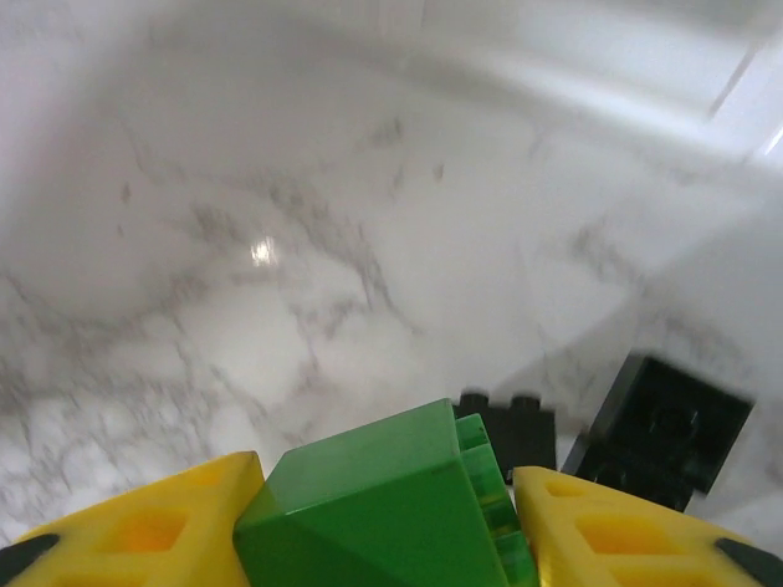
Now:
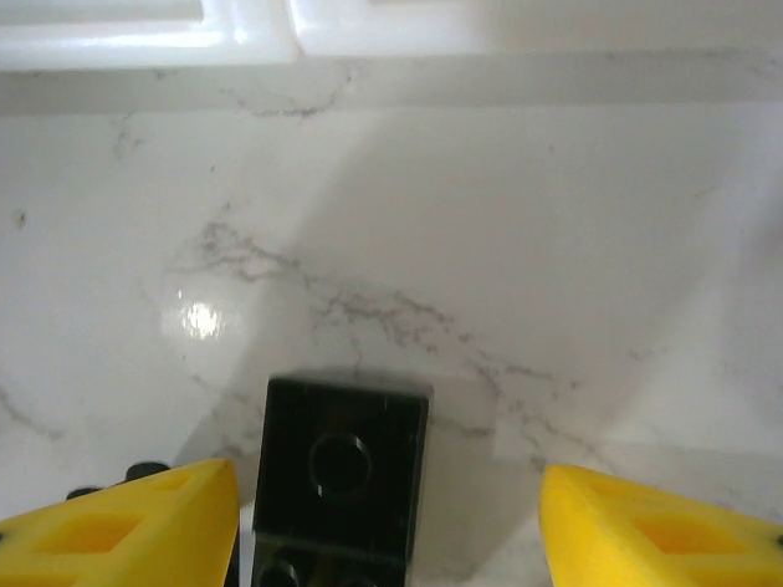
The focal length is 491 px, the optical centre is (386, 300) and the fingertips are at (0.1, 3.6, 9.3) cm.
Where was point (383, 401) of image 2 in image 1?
[721, 395]
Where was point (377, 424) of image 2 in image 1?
[712, 406]
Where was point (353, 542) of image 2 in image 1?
[667, 471]
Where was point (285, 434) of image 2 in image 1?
[644, 391]
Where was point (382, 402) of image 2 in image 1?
[721, 396]
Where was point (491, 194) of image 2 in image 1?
out of view
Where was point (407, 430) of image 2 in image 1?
[733, 415]
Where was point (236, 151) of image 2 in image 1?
[622, 185]
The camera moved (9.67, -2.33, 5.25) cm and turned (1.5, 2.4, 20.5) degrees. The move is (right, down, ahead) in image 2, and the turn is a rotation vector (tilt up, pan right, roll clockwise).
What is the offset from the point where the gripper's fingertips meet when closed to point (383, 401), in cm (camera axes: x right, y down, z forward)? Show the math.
Same point in image 1: (721, 395)
Lens distortion: small
Corrected for the turn = (721, 395) rotated by (-1.5, -2.4, -20.5) degrees = (706, 288)
Disparity in x = 706 - 383 = 323 px
Pixels from centre = 706 - 386 = 320 px
Depth = (focal length * move right - pixels from centre * move ahead) / disparity = (491 * 9.67 - 320 * 5.25) / 323 = (4747.97 - 1680) / 323 = 3067.97 / 323 = 9.5 cm
Right of the camera = (x - centre x) * depth / focal length = (383 - 386) * 9.5 / 491 = -0.1 cm
Down from the camera = (y - centre y) * depth / focal length = (401 - 300) * 9.5 / 491 = 2.0 cm
Offset = (right, down, depth) - fingertips = (-0.1, 2.0, 9.5) - (0.1, 3.6, 9.3) = (-0.2, -1.6, 0.2) cm
Would the fingertips close on that exact spot? maybe
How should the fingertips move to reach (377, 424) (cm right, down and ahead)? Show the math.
Same point in image 1: (712, 406)
Lens distortion: small
Corrected for the turn = (712, 406) rotated by (-1.5, -2.4, -20.5) degrees = (702, 301)
Disparity in x = 702 - 377 = 325 px
Pixels from centre = 702 - 386 = 316 px
Depth = (focal length * move right - pixels from centre * move ahead) / disparity = (491 * 9.67 - 316 * 5.25) / 325 = (4747.97 - 1659) / 325 = 3088.97 / 325 = 9.5 cm
Right of the camera = (x - centre x) * depth / focal length = (377 - 386) * 9.5 / 491 = -0.2 cm
Down from the camera = (y - centre y) * depth / focal length = (424 - 300) * 9.5 / 491 = 2.4 cm
Offset = (right, down, depth) - fingertips = (-0.2, 2.4, 9.5) - (0.1, 3.6, 9.3) = (-0.3, -1.2, 0.2) cm
Would the fingertips close on that exact spot? maybe
